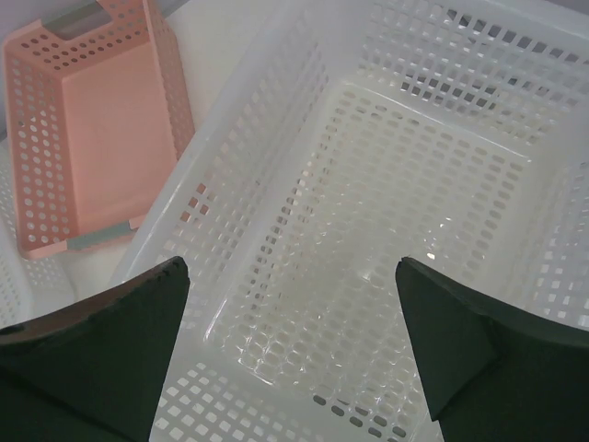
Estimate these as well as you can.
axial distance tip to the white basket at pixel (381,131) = 0.231 meters
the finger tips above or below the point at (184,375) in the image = above
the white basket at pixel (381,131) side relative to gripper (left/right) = right
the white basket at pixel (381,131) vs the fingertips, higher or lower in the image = higher
